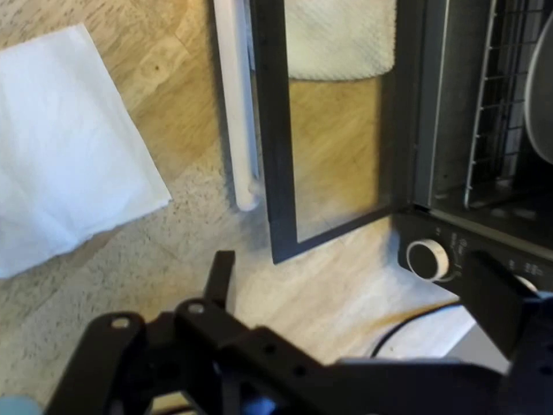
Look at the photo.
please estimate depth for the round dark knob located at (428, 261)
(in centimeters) 42.0cm
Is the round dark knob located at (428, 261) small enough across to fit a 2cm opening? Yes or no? no
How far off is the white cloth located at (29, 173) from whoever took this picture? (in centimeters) 29.6cm
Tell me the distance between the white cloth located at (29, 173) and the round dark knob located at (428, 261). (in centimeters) 35.7cm
